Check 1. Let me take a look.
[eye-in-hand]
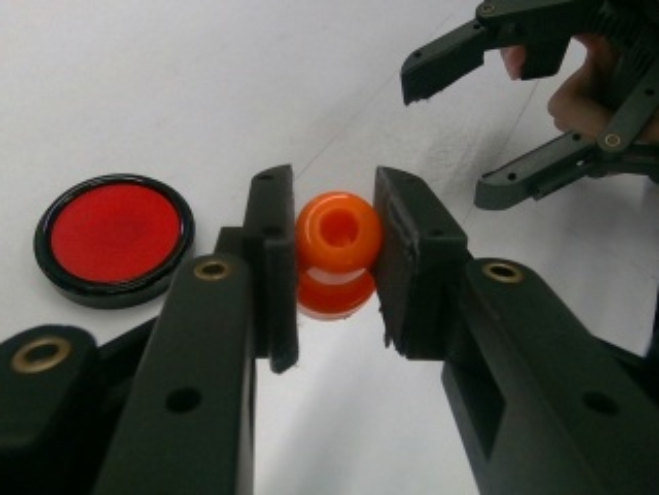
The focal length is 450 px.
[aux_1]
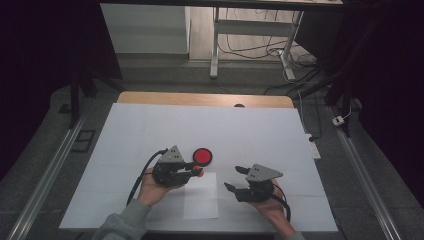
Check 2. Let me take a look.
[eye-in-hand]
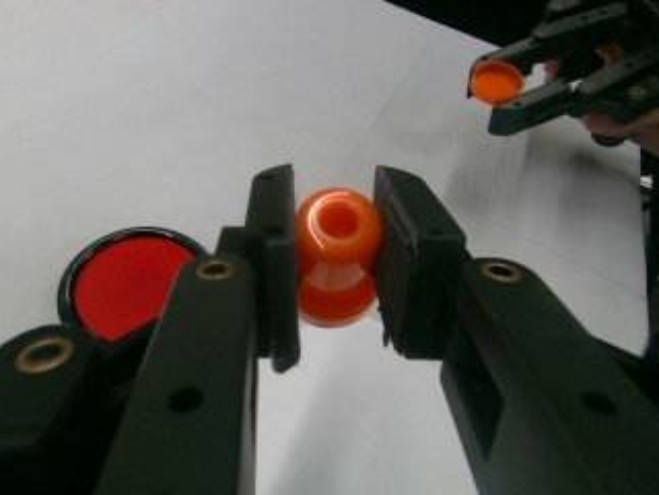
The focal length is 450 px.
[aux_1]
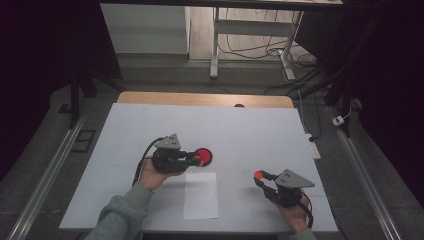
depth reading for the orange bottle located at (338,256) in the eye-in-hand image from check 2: 3.8 inches
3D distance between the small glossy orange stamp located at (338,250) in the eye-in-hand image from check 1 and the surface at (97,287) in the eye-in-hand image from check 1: 4.9 inches
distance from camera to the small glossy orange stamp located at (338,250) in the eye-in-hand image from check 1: 4.0 inches
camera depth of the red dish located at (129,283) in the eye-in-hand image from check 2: 7.6 inches
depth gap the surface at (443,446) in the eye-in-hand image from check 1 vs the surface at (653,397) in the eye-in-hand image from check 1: 4.6 inches
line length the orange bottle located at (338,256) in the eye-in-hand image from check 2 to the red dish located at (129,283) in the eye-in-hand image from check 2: 5.2 inches
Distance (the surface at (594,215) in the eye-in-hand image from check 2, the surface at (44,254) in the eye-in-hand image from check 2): 13.4 inches
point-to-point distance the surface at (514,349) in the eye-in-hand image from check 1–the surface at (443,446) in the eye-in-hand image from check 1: 5.5 inches
